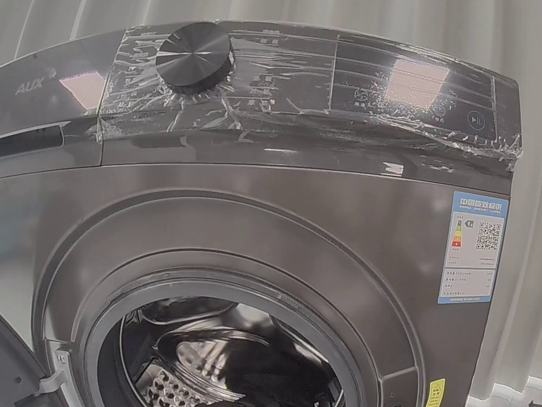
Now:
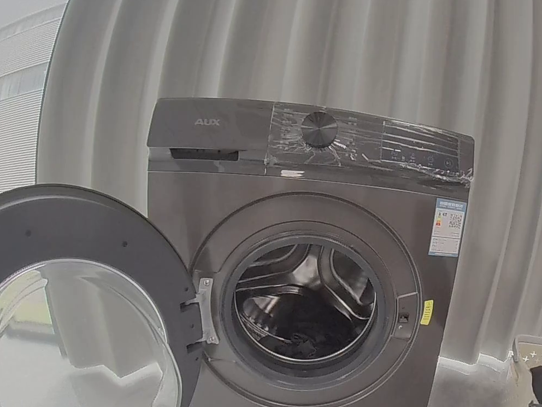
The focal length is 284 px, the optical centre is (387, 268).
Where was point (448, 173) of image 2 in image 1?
[475, 141]
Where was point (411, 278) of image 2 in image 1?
[405, 344]
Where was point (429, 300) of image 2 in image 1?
[439, 379]
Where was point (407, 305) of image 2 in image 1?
[399, 389]
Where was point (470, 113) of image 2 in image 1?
hidden
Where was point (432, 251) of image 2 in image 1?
[446, 295]
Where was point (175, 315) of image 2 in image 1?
out of view
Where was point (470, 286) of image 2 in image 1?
hidden
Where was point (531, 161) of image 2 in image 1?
out of view
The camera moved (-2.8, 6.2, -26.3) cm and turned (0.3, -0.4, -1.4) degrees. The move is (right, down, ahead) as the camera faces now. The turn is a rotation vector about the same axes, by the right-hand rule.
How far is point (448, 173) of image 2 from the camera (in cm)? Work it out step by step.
Same point in image 1: (475, 141)
Lens distortion: too large to triangulate
Depth by eye ≈ 49.4 cm
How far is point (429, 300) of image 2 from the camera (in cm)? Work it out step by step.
Same point in image 1: (439, 379)
Lens distortion: too large to triangulate
Depth by eye ≈ 56.7 cm
